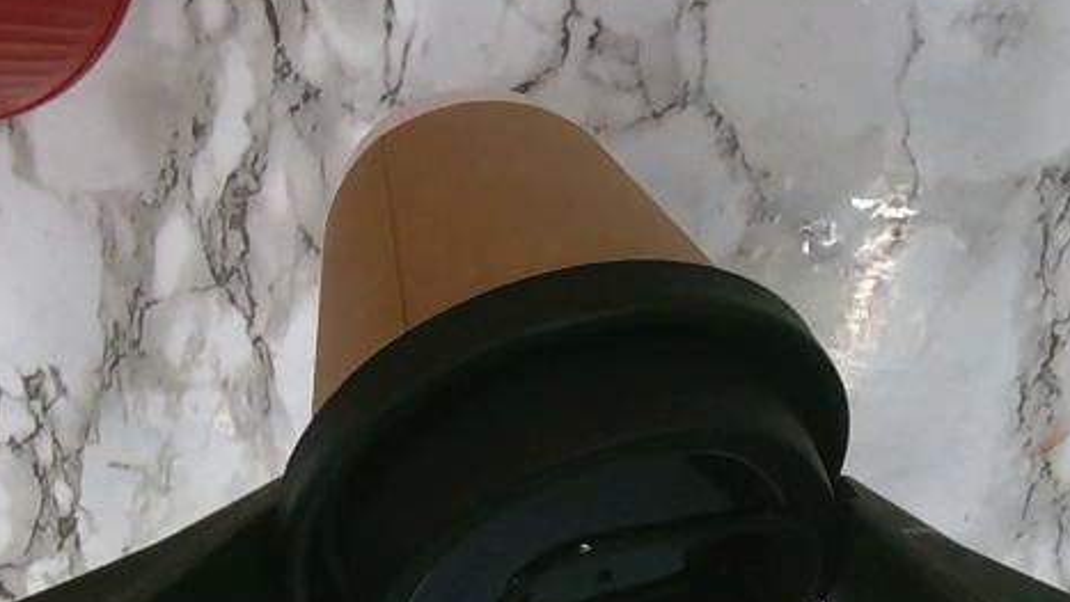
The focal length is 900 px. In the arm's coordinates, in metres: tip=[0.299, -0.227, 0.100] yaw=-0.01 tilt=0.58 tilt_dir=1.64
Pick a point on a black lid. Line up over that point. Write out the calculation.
Black lid: at (560, 504)
Where the gripper would land: (565, 496)
Gap right in the image ≈ 0.003 m
Gap up in the image ≈ 0.015 m
Image right, in the arm's axes = (cos(yaw), sin(yaw)) = (cos(-0.01), sin(-0.01)) = (1.000, -0.010)
Image up, in the arm's axes = (-sin(yaw), cos(yaw)) = (0.010, 1.000)
Move = gap right × image right + gap up × image up = 0.003 × (1.000, -0.010) + 0.015 × (0.010, 1.000) = (0.003, 0.015) m
Target = tip + move = (0.299, -0.227) + (0.003, 0.015) = (0.302, -0.212) m
Distance to move = √(0.003² + 0.015²) = 0.015 m
Lined up before moving (within 0.02 m)? 0.015 < 0.02, so yes
